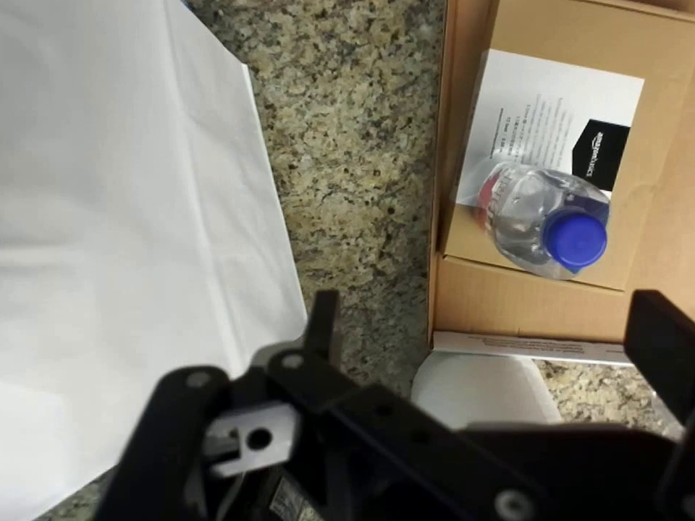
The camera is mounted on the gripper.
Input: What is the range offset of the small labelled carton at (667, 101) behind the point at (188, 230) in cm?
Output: 11.9 cm
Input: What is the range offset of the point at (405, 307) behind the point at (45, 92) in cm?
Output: 30.8 cm
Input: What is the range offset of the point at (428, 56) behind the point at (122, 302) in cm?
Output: 22.6 cm
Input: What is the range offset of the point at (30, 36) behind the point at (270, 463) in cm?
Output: 7.4 cm
